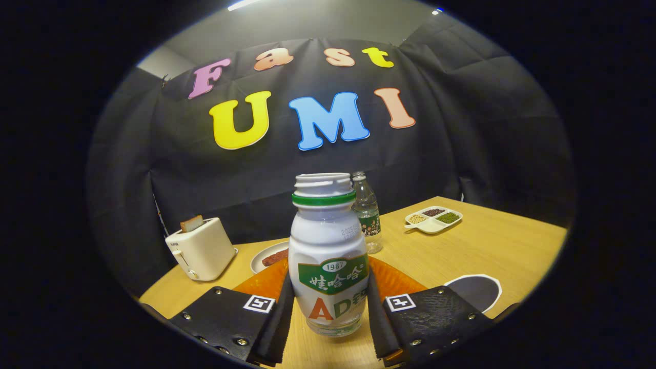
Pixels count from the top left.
**Where in the image do you see an upright bottle, and how far from the camera (in inches)? It may not be in the frame, in which case answer can't see it.**
[328, 256], 3.4 in

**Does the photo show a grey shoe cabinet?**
no

**worktop visible?**
yes

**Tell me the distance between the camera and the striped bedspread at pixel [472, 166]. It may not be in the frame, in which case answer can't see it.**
can't see it

**I'm trying to figure out how much farther back the spot at [449, 150] is than the spot at [283, 249]. Any idea?**
I'd say 12.3 in.

**Guess how far the spot at [265, 209] is from the lens.**
The camera is 27.1 in from the spot at [265, 209].

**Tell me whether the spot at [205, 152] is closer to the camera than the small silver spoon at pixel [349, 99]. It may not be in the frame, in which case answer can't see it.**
can't see it

